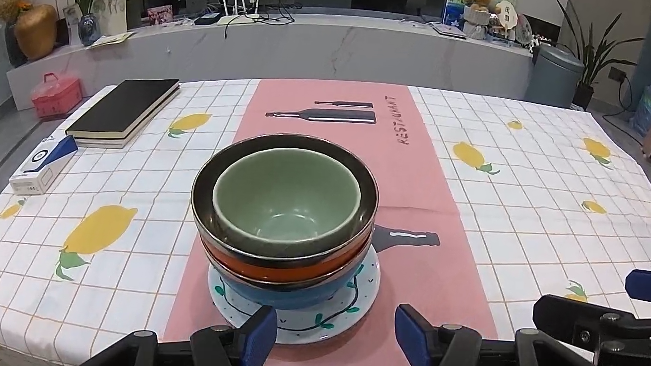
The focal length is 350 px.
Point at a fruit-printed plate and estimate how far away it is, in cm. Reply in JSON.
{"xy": [324, 321], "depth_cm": 27.5}
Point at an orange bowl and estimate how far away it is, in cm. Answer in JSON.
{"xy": [264, 274], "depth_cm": 20.8}
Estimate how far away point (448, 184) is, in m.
0.452
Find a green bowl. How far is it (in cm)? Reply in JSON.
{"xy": [282, 201], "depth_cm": 26.8}
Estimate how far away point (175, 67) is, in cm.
155.4
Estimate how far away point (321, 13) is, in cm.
161.3
